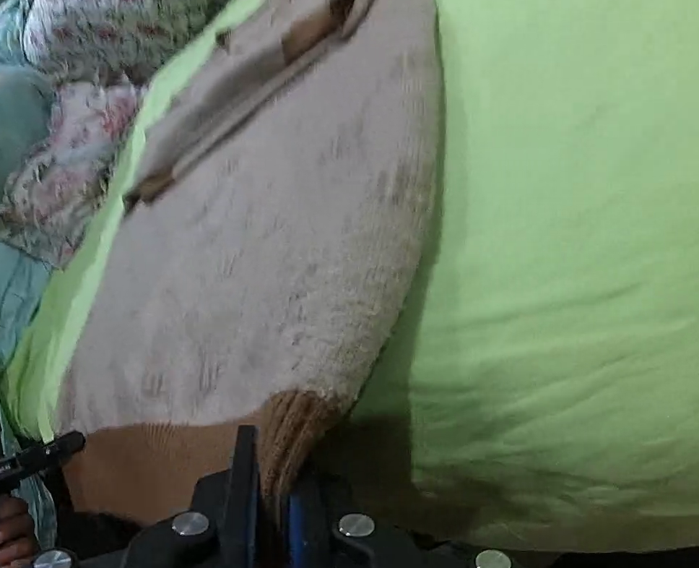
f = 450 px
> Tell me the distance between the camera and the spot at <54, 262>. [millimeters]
778 mm
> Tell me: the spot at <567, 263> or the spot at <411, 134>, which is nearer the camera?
the spot at <567, 263>
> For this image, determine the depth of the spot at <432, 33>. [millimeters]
205 mm
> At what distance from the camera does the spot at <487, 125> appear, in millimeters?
154 mm
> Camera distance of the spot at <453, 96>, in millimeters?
177 mm
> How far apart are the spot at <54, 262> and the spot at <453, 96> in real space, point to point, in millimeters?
886 mm
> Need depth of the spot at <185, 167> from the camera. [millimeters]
431 mm
